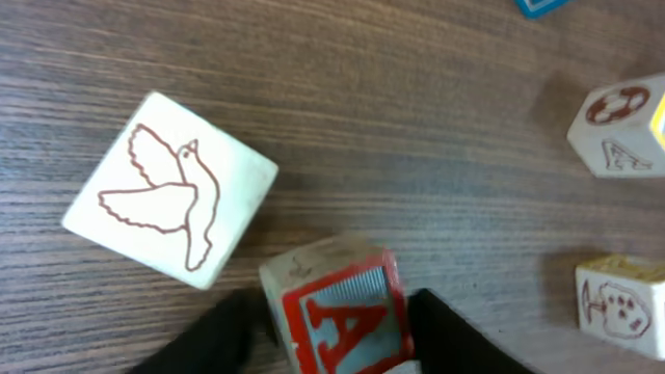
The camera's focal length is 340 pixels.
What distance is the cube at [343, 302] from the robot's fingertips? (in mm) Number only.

21

